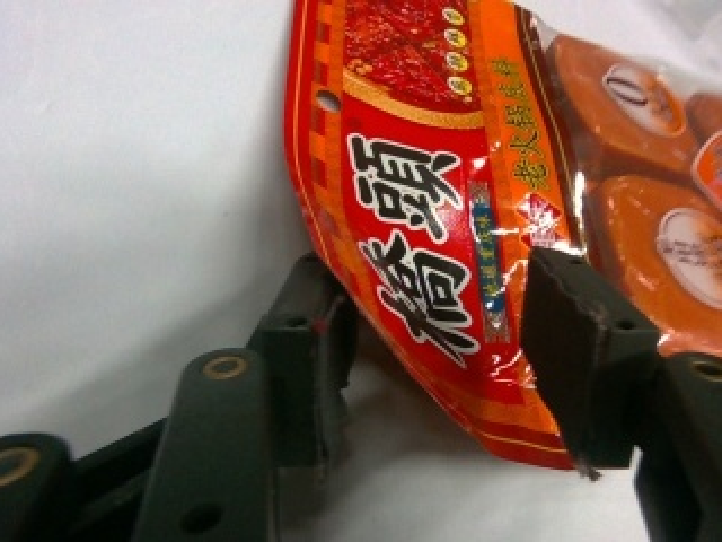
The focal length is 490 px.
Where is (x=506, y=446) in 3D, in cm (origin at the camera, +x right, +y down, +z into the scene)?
(3.2, 3.8, 10.5)

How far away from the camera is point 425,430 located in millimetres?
111

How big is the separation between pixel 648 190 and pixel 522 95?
0.050 m

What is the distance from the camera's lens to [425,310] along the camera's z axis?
0.114 metres

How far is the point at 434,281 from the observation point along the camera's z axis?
0.388 ft

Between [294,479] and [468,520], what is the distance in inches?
1.57

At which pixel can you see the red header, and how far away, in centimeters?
(423, 226), 12.4 centimeters

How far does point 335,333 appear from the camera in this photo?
0.082m

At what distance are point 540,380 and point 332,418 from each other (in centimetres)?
3.9

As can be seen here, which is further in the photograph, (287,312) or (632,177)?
(632,177)

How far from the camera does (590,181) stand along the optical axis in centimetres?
14.3

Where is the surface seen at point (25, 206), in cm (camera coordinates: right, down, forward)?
(-6.7, -1.3, 10.3)

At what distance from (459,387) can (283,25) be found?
0.123m

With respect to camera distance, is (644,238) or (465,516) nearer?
(465,516)

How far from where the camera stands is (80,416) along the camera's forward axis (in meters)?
0.089

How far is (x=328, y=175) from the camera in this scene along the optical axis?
125 millimetres

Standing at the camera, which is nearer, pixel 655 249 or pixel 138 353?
pixel 138 353

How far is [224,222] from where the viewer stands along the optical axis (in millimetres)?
117
